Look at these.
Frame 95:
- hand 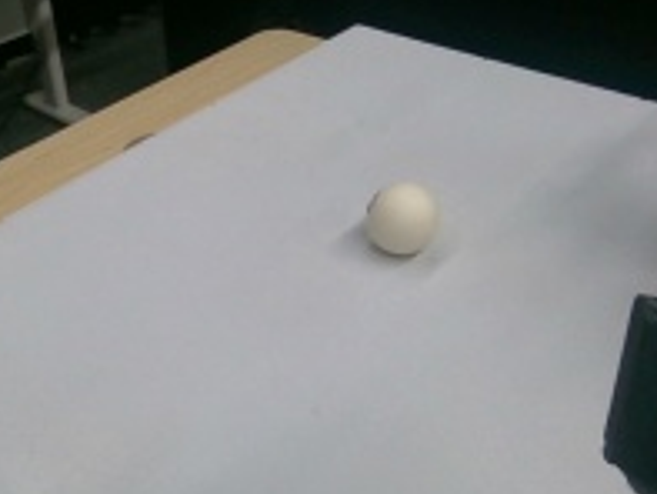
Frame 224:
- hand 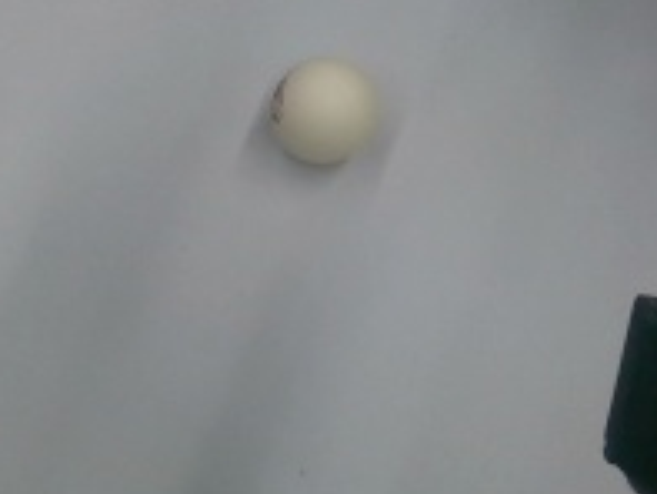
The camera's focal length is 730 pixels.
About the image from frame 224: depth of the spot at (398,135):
31 centimeters
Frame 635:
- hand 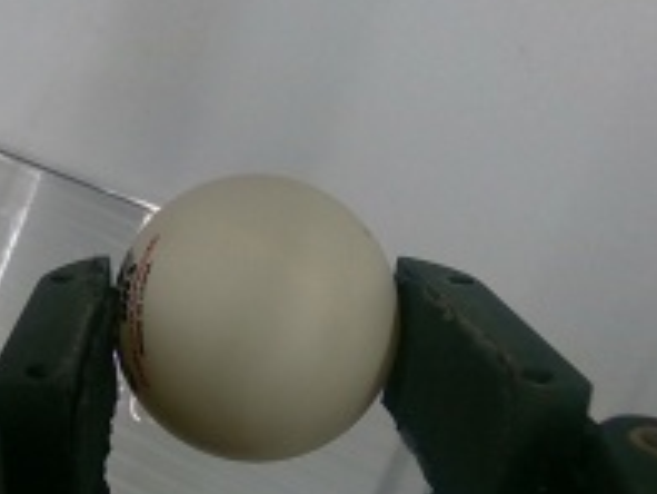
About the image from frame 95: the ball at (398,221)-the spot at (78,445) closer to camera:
The spot at (78,445)
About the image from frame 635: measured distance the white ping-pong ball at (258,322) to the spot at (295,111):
23 centimeters
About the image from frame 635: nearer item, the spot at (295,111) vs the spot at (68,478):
The spot at (68,478)
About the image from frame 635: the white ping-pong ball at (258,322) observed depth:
8 centimeters
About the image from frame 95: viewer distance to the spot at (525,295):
41 centimeters
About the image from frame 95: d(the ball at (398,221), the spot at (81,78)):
196 centimeters
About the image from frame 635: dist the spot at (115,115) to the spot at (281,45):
8 centimeters
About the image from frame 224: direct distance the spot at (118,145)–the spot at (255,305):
10 centimeters
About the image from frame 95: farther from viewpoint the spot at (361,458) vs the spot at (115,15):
The spot at (115,15)
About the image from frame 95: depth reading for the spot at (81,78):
213 centimeters
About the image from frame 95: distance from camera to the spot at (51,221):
44 centimeters
